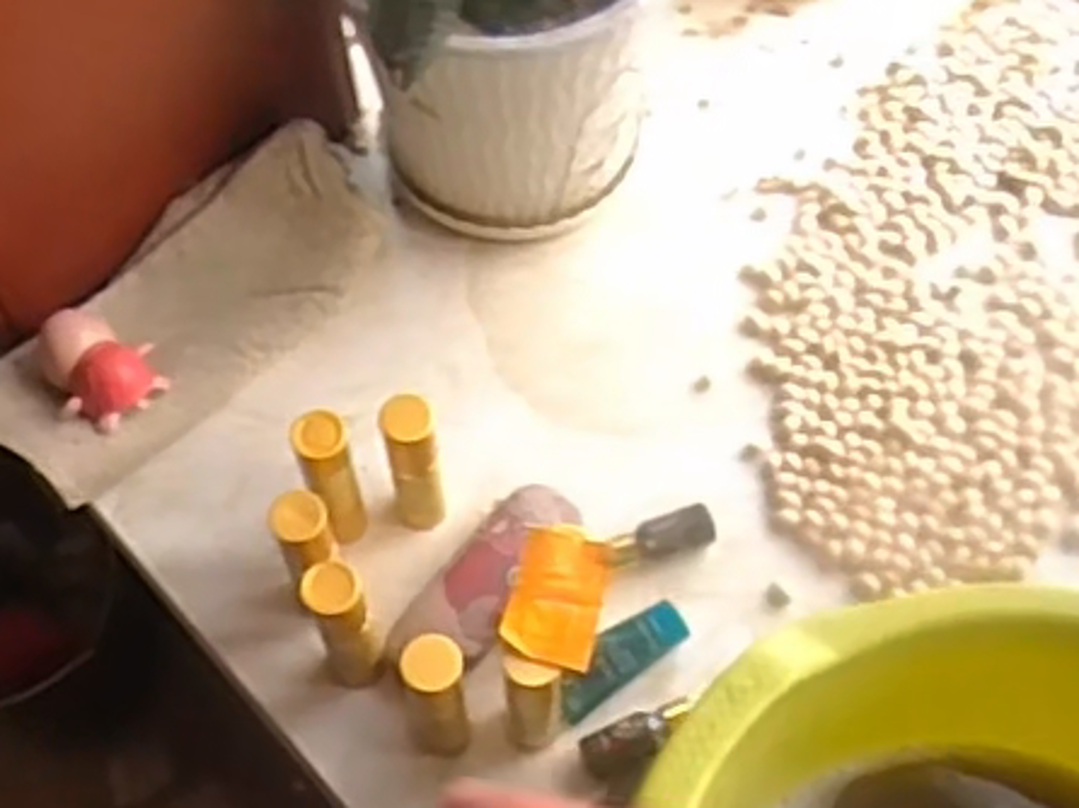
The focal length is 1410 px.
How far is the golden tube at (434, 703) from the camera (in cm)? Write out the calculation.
Edges: (429, 632), (440, 757)
Actual span ≈ 7.1 cm
Span in the image = √((440 − 429)² + (757 − 632)²) = 125 px
Distance = focal length × actual span / span in the image = 1410 × 7.1 / 125 = 80.1 cm
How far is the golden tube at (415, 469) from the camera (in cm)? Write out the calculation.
Edges: (400, 393), (426, 530)
Actual span ≈ 8.6 cm
Span in the image = √((426 − 400)² + (530 − 393)²) = 139 px
Distance = focal length × actual span / span in the image = 1410 × 8.6 / 139 = 87.2 cm
